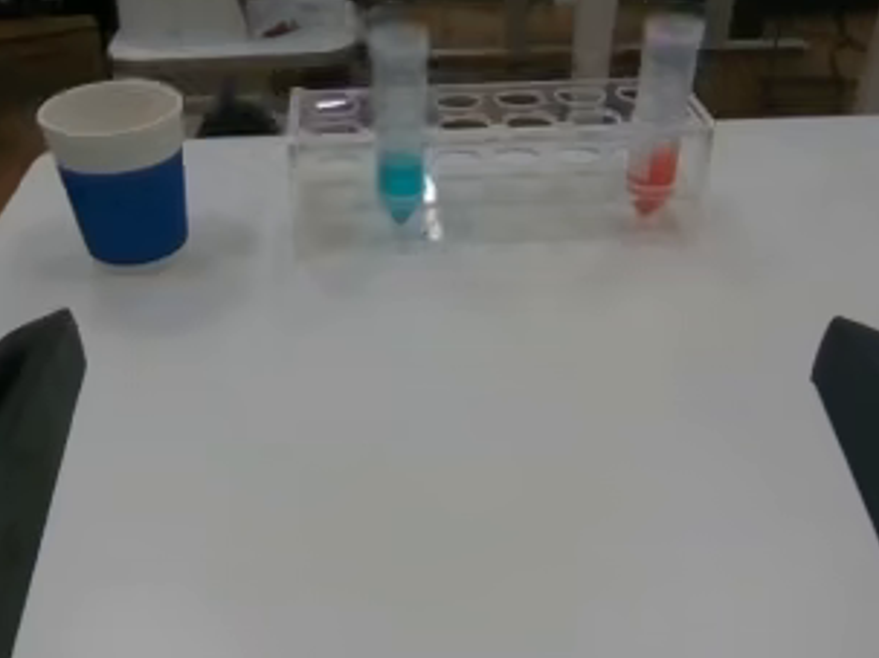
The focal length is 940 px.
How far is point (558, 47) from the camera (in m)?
2.843
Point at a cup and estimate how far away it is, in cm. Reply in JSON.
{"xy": [111, 166], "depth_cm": 49.0}
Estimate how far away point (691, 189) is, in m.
0.564
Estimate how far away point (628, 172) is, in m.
0.551
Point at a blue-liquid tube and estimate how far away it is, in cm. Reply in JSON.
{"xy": [395, 39], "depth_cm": 50.5}
